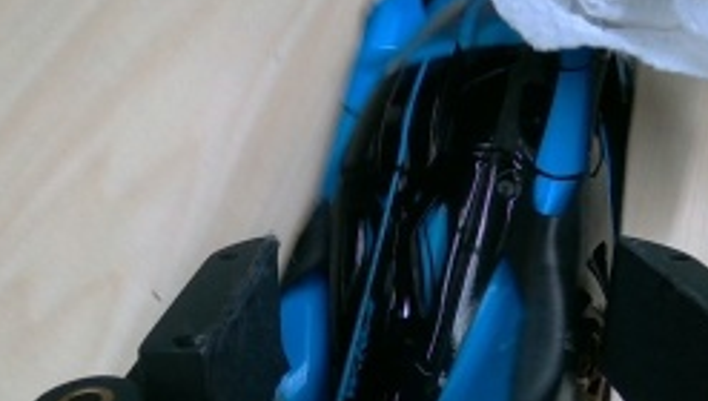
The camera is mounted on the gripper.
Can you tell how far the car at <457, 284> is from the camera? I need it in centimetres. 11.0 cm
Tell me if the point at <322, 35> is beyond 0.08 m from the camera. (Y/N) Y
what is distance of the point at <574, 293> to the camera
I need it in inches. 3.5 in
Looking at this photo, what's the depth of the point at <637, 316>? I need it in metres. 0.085 m
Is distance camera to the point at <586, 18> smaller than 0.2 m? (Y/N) Y
